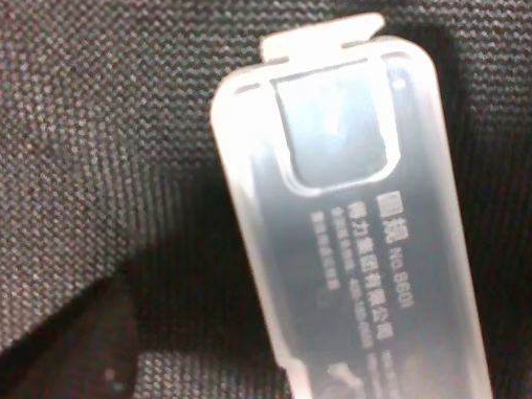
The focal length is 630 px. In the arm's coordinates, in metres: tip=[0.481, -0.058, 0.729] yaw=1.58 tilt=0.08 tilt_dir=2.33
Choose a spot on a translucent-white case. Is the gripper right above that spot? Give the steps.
Translucent-white case: pixel (352, 243)
Going straight down, the gripper lands at: (354, 306)
Gap right in the picture ≈ -0.003 m
Gap up in the picture ≈ 0.025 m
Picture right, in the arm's axes = (cos(yaw), sin(yaw)) = (cos(1.58), sin(1.58)) = (-0.009, 1.000)
Picture up, in the arm's axes = (-sin(yaw), cos(yaw)) = (-1.000, -0.009)
Move = gap right × picture right + gap up × picture up = -0.003 × (-0.009, 1.000) + 0.025 × (-1.000, -0.009) = (-0.025, -0.003) m
Goal = tip + move = (0.481, -0.058) + (-0.025, -0.003) = (0.456, -0.061) m
Length of the move = √((-0.025)² + (-0.003)²) = 0.025 m
Lined up (within 0.02 m)? 0.025 ≥ 0.02, so no
